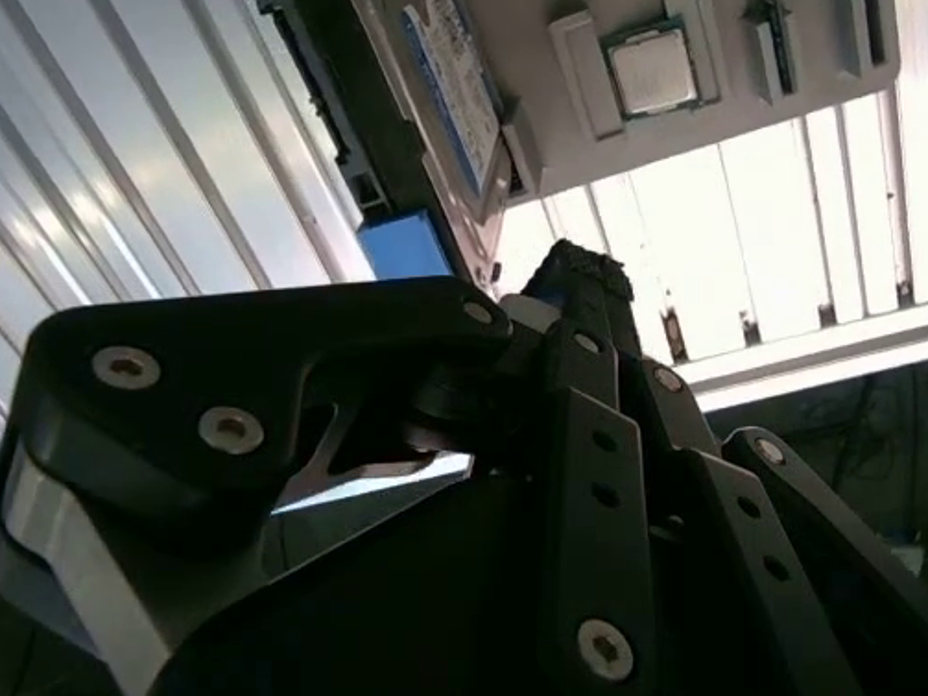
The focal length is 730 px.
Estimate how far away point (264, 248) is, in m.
0.379
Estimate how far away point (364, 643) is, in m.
0.065
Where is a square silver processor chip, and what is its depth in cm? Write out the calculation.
Pixel: (650, 65)
Opposite edges: (643, 34), (662, 111)
Size in pixels = √((662 - 643)² + (111 - 34)²) = 79 px
Physical size ≈ 3.3 cm
Distance = focal length × physical size / size in pixels = 730 × 3.3 / 79 = 30.5 cm
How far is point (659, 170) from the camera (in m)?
0.348
